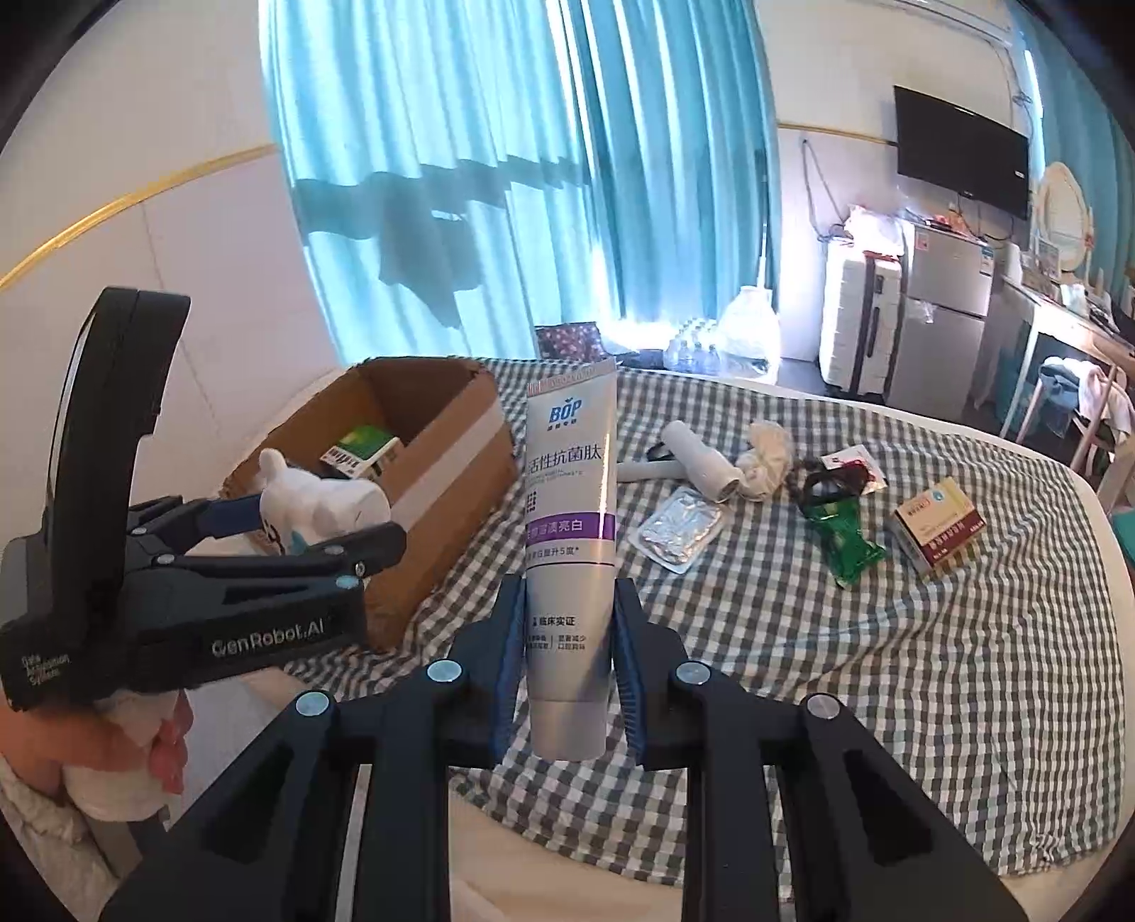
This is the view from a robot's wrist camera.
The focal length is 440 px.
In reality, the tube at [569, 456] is 2.4 cm wide.
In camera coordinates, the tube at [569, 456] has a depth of 12.1 cm.
